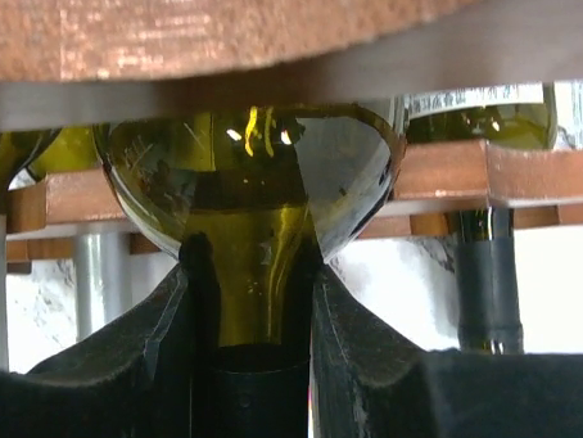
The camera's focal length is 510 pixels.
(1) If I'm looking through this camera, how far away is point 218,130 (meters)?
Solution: That's 0.091 m.
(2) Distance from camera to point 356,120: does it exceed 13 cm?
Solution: Nope.
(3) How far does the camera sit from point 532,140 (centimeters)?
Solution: Depth: 22.7 cm.
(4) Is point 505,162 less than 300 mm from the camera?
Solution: Yep.
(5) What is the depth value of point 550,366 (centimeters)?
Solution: Roughly 3.4 cm.
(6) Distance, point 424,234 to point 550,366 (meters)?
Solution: roughly 0.226 m
